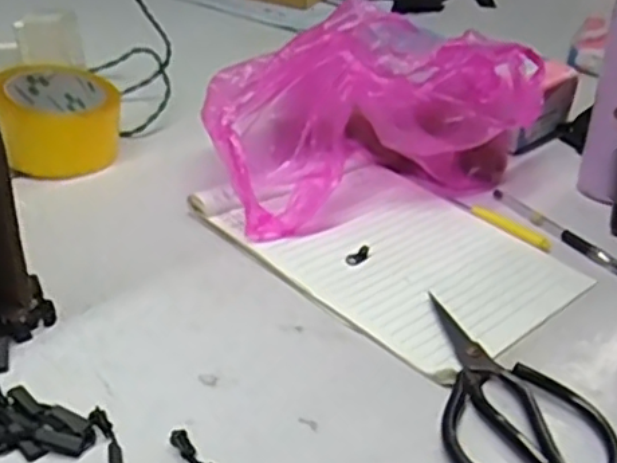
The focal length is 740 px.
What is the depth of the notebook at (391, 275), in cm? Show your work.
Edge pixels: (215, 187), (515, 345)
Real size ≈ 27.0 cm
Apparent size = √((515 − 215)² + (345 − 187)²) = 339 px
Distance from the camera = focal length × real size / apparent size = 740 × 27.0 / 339 = 58.9 cm
